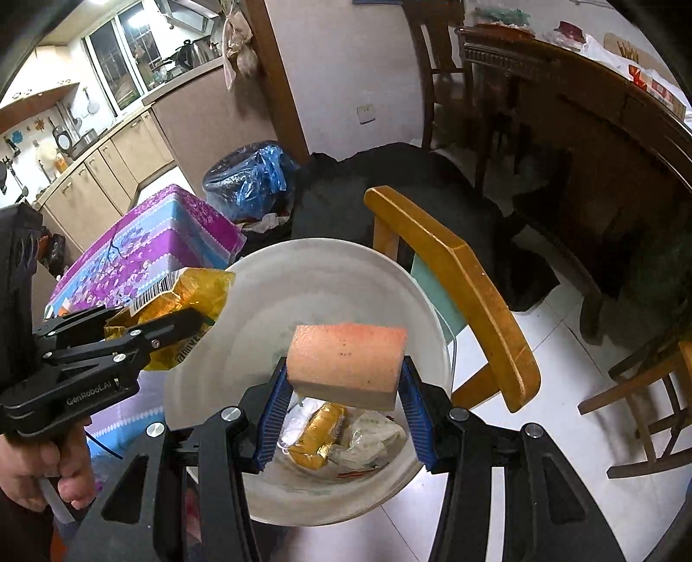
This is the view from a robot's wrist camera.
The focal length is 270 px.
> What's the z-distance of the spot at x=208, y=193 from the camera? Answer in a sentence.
From the lens, the spot at x=208, y=193 is about 90.8 centimeters away.
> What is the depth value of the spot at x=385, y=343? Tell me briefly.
The spot at x=385, y=343 sits 10.3 centimeters from the camera.
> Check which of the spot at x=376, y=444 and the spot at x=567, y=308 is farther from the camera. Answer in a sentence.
Given the spot at x=376, y=444 and the spot at x=567, y=308, the farther one from the lens is the spot at x=567, y=308.
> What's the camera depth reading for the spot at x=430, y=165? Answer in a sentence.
The distance from the camera to the spot at x=430, y=165 is 98.0 centimeters.
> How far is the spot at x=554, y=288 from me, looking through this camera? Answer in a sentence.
Along the camera's viewing axis, the spot at x=554, y=288 is 74.3 centimeters out.
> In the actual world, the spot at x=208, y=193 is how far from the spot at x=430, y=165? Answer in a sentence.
Taking depth into account, the spot at x=208, y=193 and the spot at x=430, y=165 are 91.9 centimeters apart.
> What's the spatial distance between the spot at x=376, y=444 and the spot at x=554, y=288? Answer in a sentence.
distance from the spot at x=376, y=444 to the spot at x=554, y=288 is roughly 89.7 centimeters
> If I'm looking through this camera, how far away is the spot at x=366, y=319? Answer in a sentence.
In this image, the depth of the spot at x=366, y=319 is roughly 29.4 centimeters.
